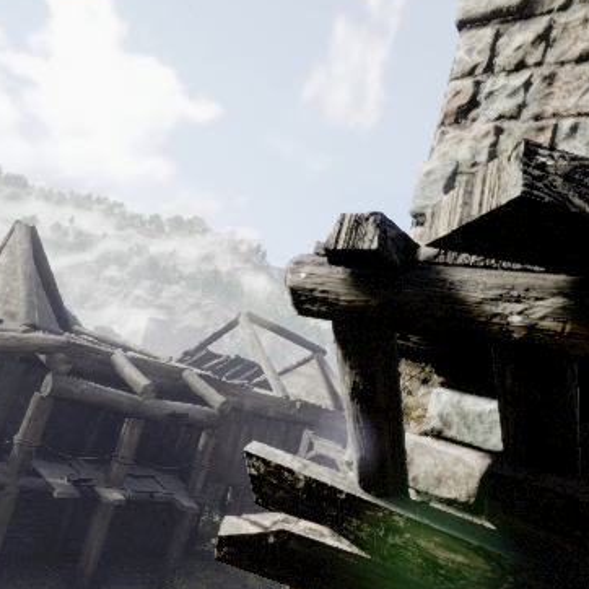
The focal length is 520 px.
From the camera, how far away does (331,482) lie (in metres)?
2.85

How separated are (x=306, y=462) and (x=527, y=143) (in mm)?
2332

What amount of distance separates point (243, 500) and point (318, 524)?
1549 centimetres

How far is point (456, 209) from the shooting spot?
1.45 meters

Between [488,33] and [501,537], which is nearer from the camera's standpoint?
[501,537]

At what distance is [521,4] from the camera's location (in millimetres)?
4368

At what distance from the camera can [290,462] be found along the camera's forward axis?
3.07 metres

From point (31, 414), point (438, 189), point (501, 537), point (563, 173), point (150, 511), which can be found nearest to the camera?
point (563, 173)

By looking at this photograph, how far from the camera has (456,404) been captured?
3703 mm

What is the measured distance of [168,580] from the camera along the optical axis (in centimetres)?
1256

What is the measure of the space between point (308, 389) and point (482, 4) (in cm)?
2166

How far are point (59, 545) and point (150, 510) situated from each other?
2671 mm

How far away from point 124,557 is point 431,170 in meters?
14.0

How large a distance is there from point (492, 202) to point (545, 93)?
132 inches

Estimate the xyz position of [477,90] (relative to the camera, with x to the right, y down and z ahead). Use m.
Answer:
(1.46, -1.58, 4.43)

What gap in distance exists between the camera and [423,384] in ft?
12.9

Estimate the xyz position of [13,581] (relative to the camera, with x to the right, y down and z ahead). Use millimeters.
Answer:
(-6633, 6797, 11409)

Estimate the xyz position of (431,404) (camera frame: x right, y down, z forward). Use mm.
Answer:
(1028, 838, 3811)

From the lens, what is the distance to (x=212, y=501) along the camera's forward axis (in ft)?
72.9

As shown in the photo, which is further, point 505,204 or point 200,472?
point 200,472

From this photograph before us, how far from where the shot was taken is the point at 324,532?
2941 mm

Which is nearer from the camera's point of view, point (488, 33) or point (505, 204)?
point (505, 204)

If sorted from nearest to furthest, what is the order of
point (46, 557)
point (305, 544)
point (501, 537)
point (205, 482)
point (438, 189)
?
point (501, 537)
point (305, 544)
point (438, 189)
point (46, 557)
point (205, 482)
